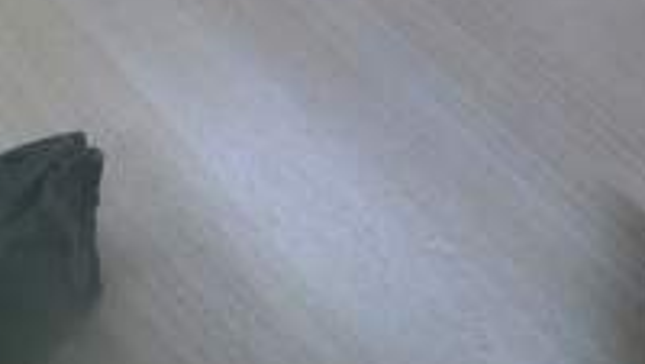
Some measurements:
Give the depth of the spot at pixel (556, 297) relative to the camera. Roughly is fine. Answer: 10 centimetres
Say the depth of the spot at pixel (565, 236). Roughly is fine. Answer: 10 centimetres
What depth does the camera see the spot at pixel (178, 162) at? Roughly is fine. Answer: 11 centimetres
